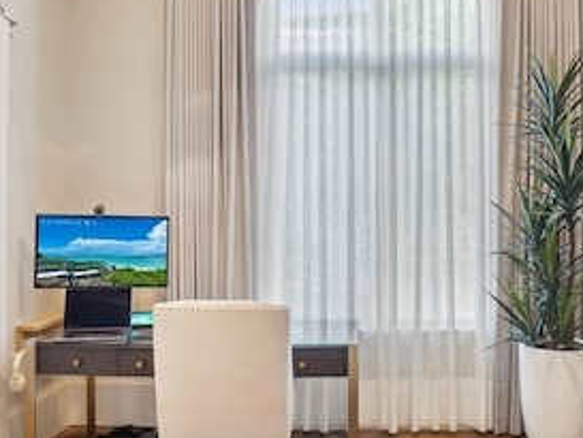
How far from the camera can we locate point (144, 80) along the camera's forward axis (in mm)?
3923

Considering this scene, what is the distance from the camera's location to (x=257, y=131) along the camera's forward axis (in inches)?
146

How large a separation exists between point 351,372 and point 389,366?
2.74ft

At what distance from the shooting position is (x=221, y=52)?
3713mm

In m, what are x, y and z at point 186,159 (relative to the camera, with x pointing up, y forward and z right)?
(0.36, 3.74, -0.60)

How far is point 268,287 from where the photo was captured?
12.2ft

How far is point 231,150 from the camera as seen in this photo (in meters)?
3.69

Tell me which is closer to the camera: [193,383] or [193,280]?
[193,383]

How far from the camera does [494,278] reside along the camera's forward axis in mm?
3518

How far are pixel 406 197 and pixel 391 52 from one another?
2.91 ft

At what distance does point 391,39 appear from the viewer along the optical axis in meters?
3.61

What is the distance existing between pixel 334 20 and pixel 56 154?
6.10 feet

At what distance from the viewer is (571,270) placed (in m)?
3.30

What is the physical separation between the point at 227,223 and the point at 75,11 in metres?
1.66

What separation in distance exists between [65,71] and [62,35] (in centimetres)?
22

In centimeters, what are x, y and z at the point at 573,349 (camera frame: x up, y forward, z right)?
(-68, 297, 148)

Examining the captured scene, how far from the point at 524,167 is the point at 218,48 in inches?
77.4

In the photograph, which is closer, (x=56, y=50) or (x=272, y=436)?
(x=272, y=436)

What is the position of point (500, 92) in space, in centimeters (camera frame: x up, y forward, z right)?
(76, 351, 128)

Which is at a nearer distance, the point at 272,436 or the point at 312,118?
the point at 272,436

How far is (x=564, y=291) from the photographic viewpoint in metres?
3.05
